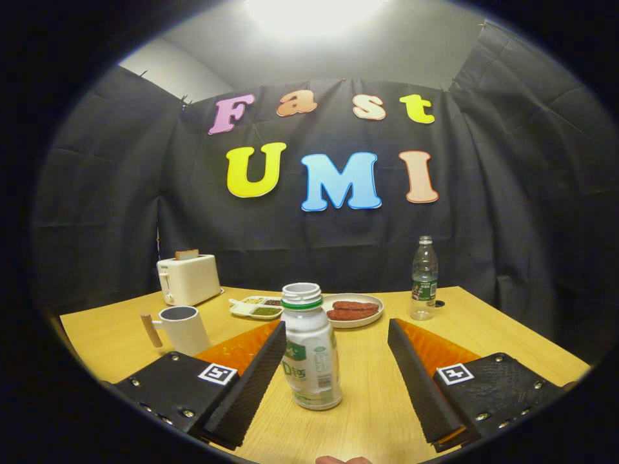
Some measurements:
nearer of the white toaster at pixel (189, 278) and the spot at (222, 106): white toaster at pixel (189, 278)
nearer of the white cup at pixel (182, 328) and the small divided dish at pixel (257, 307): white cup
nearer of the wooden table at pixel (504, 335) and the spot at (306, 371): spot at (306, 371)
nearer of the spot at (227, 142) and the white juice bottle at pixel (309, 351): white juice bottle at pixel (309, 351)
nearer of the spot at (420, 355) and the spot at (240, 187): spot at (420, 355)
